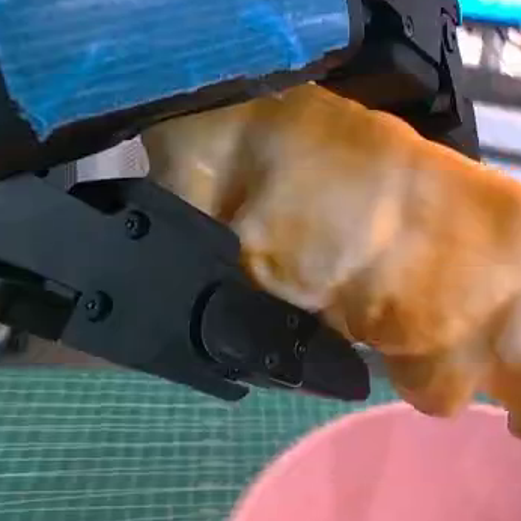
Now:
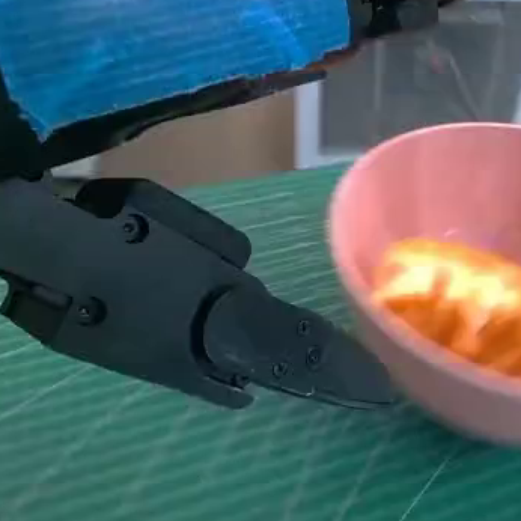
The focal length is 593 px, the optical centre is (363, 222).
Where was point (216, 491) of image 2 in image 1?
out of view
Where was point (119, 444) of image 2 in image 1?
out of view
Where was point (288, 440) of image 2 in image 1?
out of view
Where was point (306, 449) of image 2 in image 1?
out of view
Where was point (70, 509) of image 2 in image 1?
out of view
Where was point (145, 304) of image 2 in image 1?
on the gripper
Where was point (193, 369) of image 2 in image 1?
on the gripper
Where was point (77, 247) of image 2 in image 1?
on the gripper
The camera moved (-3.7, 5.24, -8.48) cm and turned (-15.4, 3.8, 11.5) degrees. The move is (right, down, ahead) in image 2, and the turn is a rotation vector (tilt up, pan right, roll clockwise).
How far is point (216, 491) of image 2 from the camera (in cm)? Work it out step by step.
Same point in image 1: out of view, so can't triangulate
Estimated depth ≈ 26.9 cm
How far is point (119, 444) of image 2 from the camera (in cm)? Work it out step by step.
Same point in image 1: out of view, so can't triangulate
Estimated depth ≈ 28.3 cm
